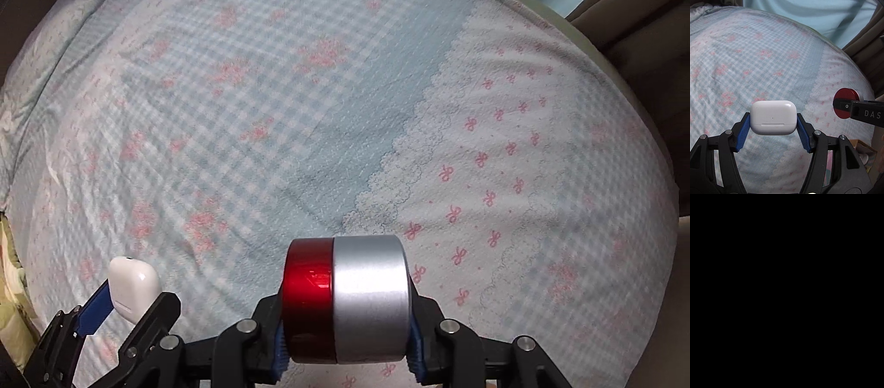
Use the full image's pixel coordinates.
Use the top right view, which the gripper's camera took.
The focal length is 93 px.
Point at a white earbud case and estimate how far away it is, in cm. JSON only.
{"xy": [773, 117], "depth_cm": 10.4}
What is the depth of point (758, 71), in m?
0.282
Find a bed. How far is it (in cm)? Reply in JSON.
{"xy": [743, 62], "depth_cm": 28.6}
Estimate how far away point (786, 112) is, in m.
0.105
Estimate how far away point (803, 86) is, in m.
0.287
